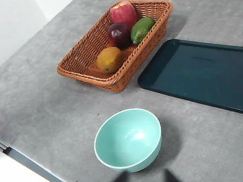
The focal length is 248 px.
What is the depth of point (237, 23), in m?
0.589
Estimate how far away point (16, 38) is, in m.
1.467
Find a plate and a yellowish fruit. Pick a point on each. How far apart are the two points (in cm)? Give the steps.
Plate: at (209, 74), depth ~ 51.3 cm
Yellowish fruit: at (109, 59), depth ~ 56.0 cm
Difference in the image plane ~ 21.8 cm
Depth difference = 56.0 - 51.3 = 4.7 cm
Distance = sqrt(difference in the image plane**2 + depth difference**2) = sqrt(21.8**2 + 4.7**2) = 22.3 cm
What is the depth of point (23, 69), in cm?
75.4
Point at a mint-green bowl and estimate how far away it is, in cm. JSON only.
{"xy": [129, 139], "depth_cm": 46.5}
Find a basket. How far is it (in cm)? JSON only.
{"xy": [82, 64], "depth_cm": 63.5}
